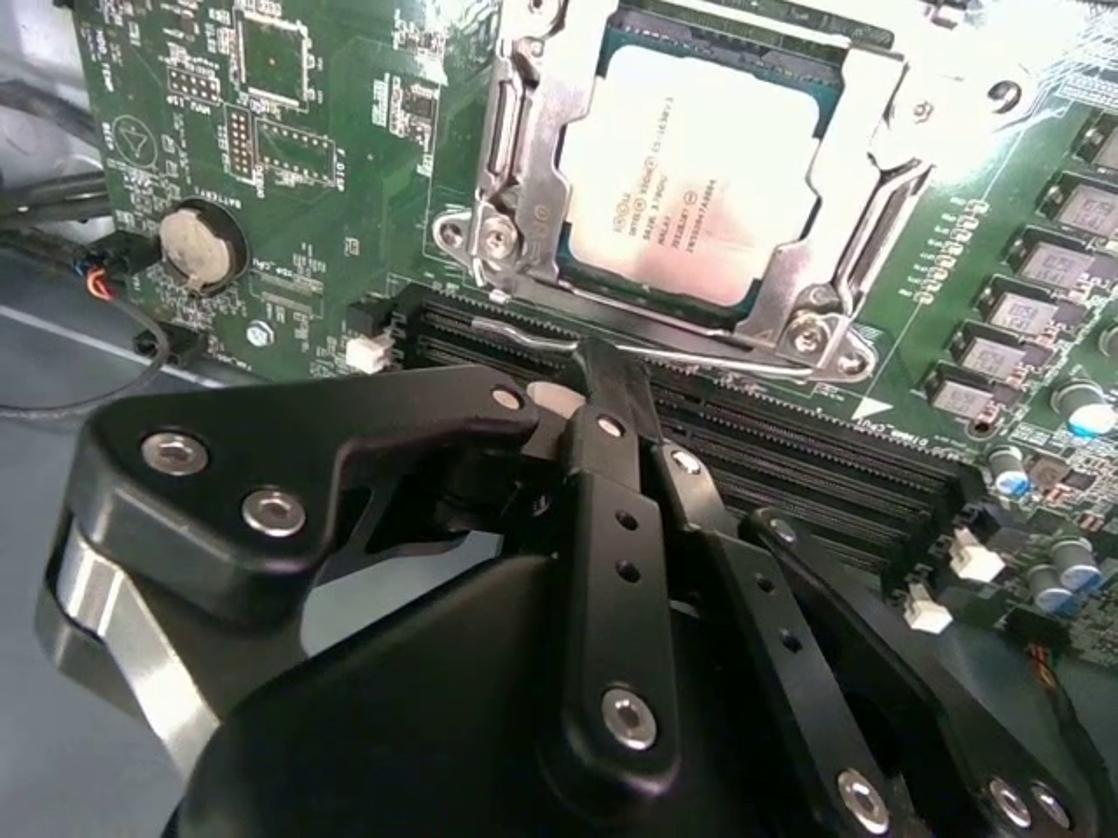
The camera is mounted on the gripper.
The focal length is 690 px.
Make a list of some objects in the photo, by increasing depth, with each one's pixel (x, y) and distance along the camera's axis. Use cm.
- silver CPU processor: [694, 206], 13.5 cm
- green motherboard: [334, 135], 15.6 cm
- black cable: [163, 350], 18.7 cm
- black cable: [81, 126], 19.0 cm
- black cable: [60, 189], 19.5 cm
- black cable: [91, 206], 19.7 cm

